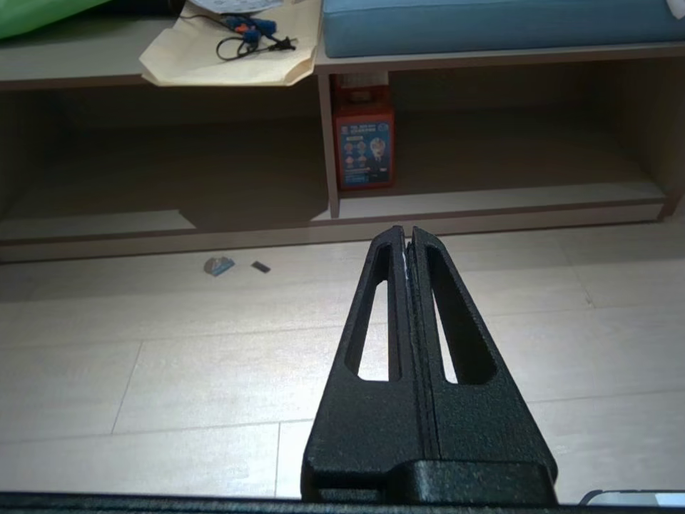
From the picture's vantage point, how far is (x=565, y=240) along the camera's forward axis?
1.08 metres

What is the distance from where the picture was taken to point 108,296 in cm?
102.4

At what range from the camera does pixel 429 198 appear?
110.3cm

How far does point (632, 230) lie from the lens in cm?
109.0

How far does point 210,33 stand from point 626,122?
1052 millimetres

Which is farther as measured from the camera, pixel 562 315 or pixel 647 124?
pixel 647 124

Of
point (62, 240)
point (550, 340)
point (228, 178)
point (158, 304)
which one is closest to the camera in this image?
point (550, 340)

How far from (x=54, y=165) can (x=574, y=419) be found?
4.509 feet

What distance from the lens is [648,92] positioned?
109.8 cm

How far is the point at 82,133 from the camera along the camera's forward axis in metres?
1.40

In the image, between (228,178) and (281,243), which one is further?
(228,178)

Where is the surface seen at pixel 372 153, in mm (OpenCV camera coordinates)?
(73, -240, 1073)

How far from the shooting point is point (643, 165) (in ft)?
3.72

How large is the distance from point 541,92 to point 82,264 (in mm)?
1337

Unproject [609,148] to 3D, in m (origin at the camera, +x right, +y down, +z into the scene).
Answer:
(0.722, -0.295, 1.214)

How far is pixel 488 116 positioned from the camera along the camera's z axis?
4.465 feet

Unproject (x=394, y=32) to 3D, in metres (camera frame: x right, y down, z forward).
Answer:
(0.094, -0.394, 0.812)

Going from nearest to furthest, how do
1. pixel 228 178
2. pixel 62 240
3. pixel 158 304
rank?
1. pixel 158 304
2. pixel 62 240
3. pixel 228 178

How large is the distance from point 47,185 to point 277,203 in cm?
60.7

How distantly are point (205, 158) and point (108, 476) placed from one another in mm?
814

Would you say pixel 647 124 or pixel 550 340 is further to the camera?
pixel 647 124

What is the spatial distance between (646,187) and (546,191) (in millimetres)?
249

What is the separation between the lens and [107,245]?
1088 mm
